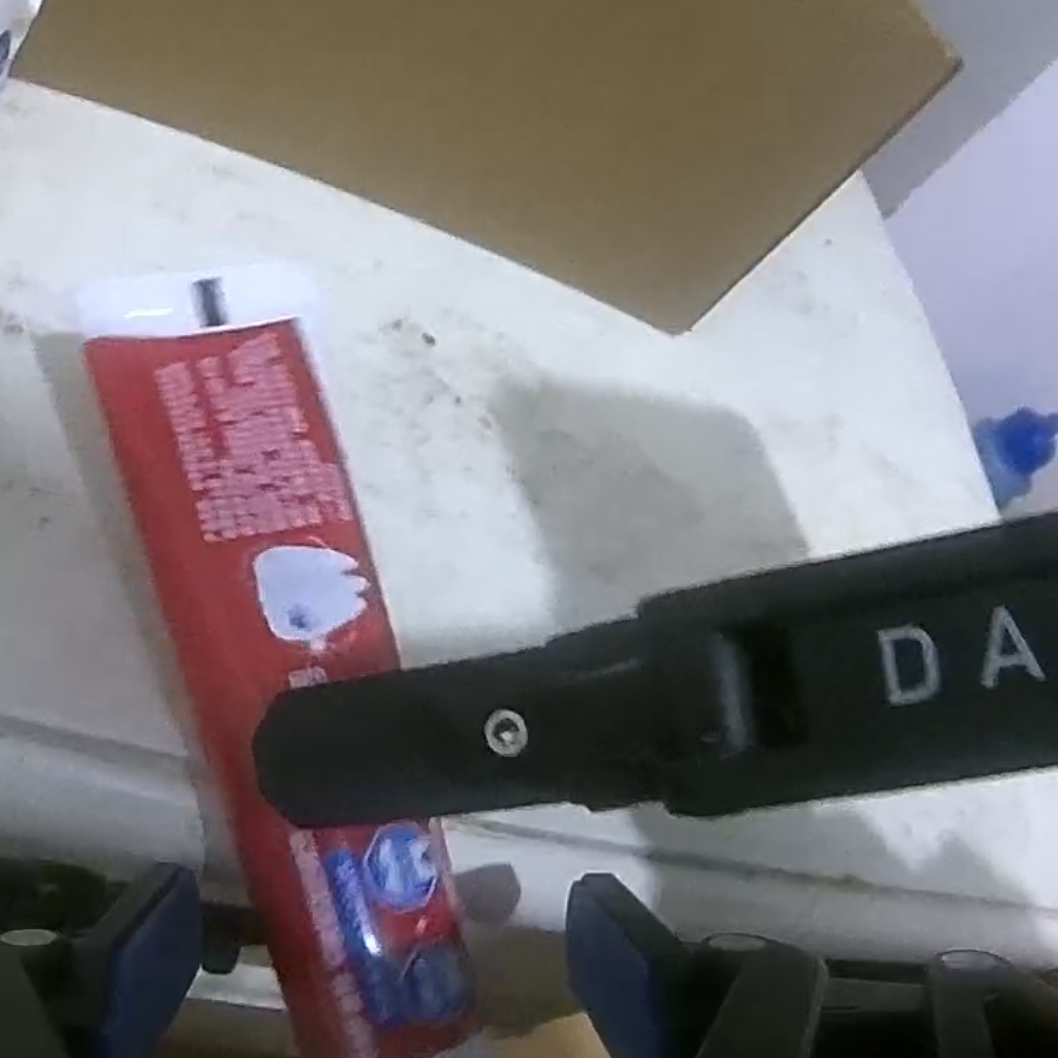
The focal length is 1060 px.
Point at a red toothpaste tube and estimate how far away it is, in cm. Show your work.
Location: (219, 425)
Endpoints: (191, 697), (397, 645)
Size in pixels = √((397 - 191)² + (697 - 645)²) = 212 px
Real size ≈ 3.2 cm
Distance from the camera = focal length × real size / size in pixels = 1060 × 3.2 / 212 = 16.0 cm
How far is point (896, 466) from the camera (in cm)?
33.3
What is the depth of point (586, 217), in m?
0.23
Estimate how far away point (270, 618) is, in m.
0.16
